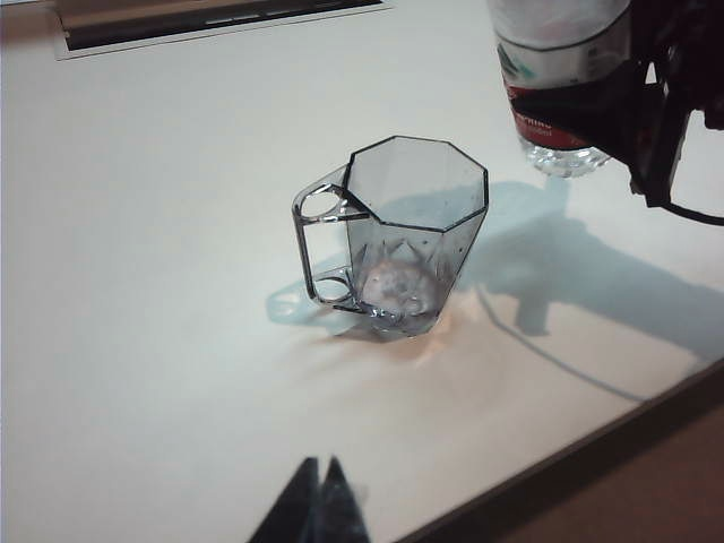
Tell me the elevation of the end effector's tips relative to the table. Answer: 182 millimetres
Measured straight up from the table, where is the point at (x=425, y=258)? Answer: 73 millimetres
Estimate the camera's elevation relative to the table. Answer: 279 millimetres
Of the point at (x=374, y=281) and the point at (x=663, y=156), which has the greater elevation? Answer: The point at (x=663, y=156)
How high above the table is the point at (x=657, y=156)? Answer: 122 millimetres
